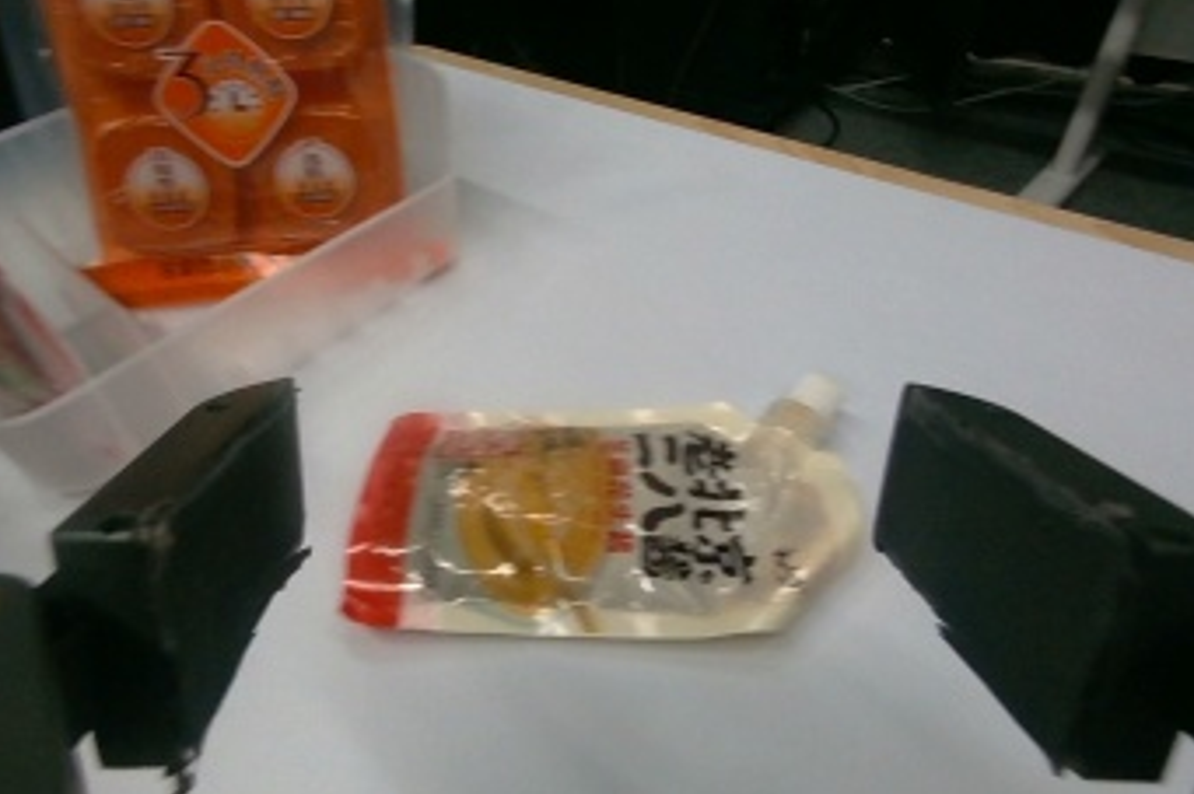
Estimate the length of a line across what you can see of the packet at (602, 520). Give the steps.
Actual size ≈ 16.0 cm
Opposite edges: (349, 545), (855, 497)
Size in the image = √((855 − 349)² + (545 − 497)²) = 508 px
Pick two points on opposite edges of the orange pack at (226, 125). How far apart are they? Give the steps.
Actual size ≈ 14.1 cm
Opposite edges: (83, 140), (393, 108)
Size in the image = √((393 − 83)² + (140 − 108)²) = 312 px
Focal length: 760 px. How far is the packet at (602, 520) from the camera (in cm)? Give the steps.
Distance from the camera = focal length × actual size ÷ size in the image = 760 × 16.0 ÷ 508 = 23.9 cm
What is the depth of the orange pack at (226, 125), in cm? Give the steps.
Distance from the camera = focal length × actual size ÷ size in the image = 760 × 14.1 ÷ 312 = 34.3 cm
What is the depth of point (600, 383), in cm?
31.0
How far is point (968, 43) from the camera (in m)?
1.422
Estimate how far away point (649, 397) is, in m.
0.301
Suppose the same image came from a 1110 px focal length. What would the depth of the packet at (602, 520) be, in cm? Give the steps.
Distance from the camera = focal length × actual size ÷ size in the image = 1110 × 16.0 ÷ 508 = 35.0 cm
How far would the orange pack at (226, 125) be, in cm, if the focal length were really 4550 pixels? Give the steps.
Distance from the camera = focal length × actual size ÷ size in the image = 4550 × 14.1 ÷ 312 = 205.6 cm
